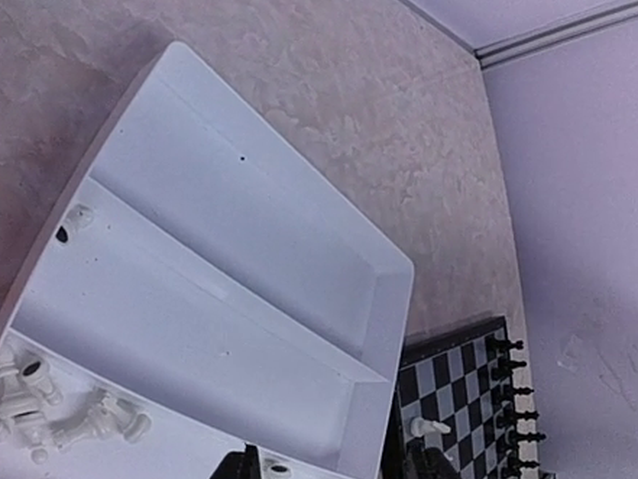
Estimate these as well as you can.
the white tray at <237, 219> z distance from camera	33.2 cm
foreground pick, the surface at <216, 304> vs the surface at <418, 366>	the surface at <216, 304>
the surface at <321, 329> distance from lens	37.5 cm
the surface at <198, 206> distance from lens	30.9 cm
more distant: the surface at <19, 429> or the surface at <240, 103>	the surface at <240, 103>
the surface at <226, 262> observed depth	31.8 cm
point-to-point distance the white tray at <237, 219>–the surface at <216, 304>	6.0 cm
